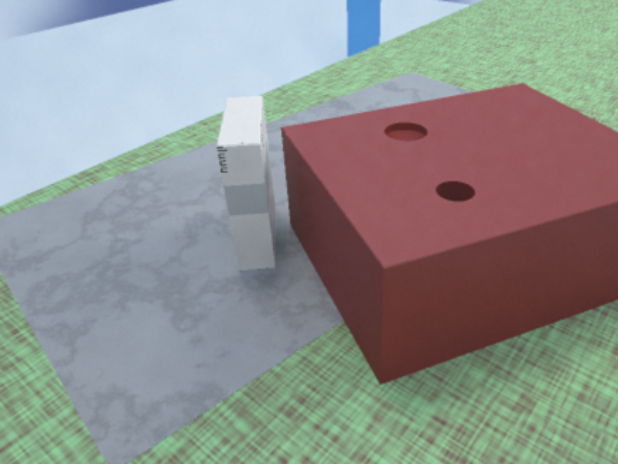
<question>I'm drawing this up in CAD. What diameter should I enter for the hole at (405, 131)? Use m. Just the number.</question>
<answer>0.026</answer>
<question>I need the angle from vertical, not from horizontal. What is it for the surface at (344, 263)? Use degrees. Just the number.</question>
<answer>0</answer>
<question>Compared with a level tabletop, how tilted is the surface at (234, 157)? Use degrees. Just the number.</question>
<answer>90</answer>
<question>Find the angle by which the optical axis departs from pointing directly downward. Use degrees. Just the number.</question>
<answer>54</answer>
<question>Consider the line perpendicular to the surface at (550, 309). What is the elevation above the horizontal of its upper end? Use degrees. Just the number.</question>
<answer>0</answer>
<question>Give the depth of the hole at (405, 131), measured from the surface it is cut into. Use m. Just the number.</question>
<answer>0.005</answer>
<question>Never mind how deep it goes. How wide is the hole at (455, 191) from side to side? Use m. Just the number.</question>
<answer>0.019</answer>
